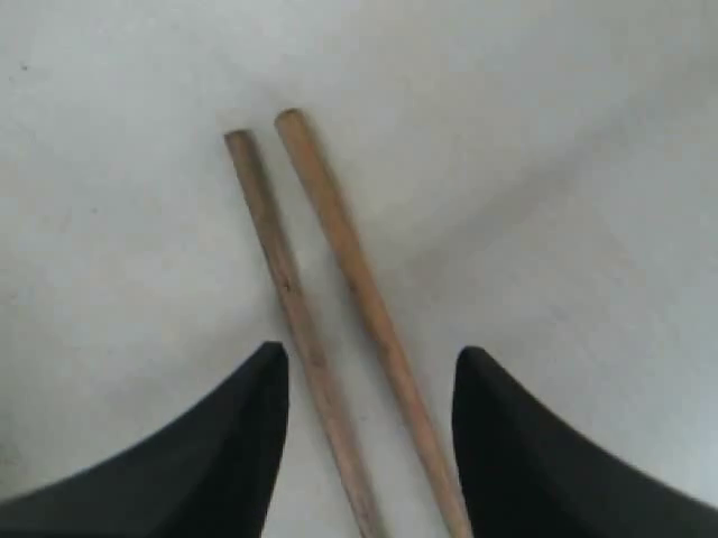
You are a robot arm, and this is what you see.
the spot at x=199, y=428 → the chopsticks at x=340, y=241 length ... 63 millimeters
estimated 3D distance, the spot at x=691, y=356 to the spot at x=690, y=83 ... 72 millimeters
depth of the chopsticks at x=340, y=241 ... 133 millimeters
